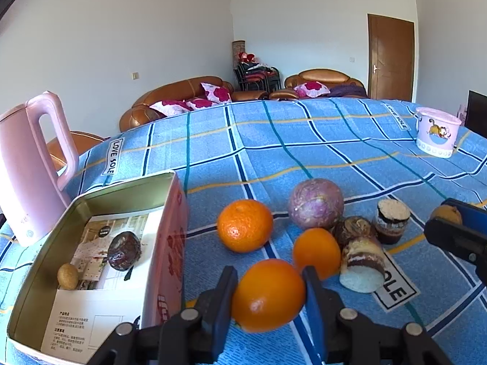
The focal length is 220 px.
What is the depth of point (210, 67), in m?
3.080
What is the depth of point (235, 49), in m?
3.490
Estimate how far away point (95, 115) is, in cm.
160.3
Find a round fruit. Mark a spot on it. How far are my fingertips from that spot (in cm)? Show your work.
Where the fingertips would meet: pixel (268, 274), depth ≈ 13.1 cm
Round fruit: pixel (316, 248), depth ≈ 14.7 cm
Ahead = object depth − fingertip depth = 14.7 − 13.1 = 1.6 cm
Right of the fingertips ≈ 3.2 cm
Down from the fingertips ≈ -1.3 cm
Straight-line distance = √(ahead² + right² + down²) = √(1.6² + 3.2² + (-1.3)²) = 3.8 cm
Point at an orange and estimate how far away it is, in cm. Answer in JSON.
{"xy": [270, 294], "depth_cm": 9.5}
